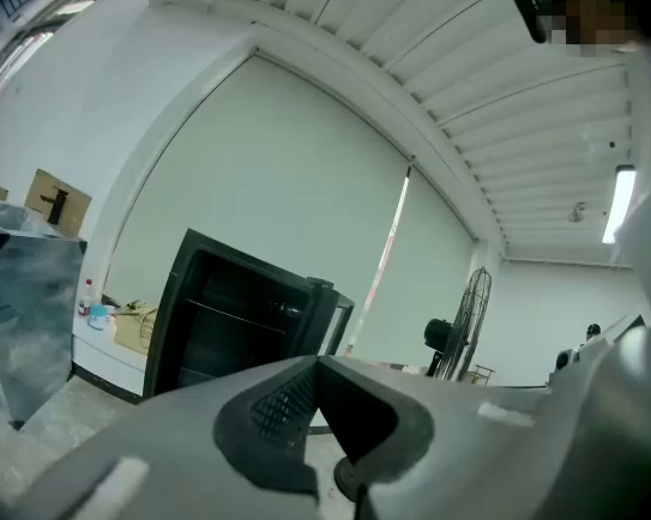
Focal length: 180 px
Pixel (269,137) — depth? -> I'd estimate 1.009 meters.
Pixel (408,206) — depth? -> I'd estimate 1.571 meters.
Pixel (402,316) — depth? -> I'd estimate 1.560 meters.
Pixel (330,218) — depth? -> I'd estimate 1.206 meters.
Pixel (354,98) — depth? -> I'd estimate 1.251 meters.
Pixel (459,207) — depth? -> I'd estimate 1.943 meters.
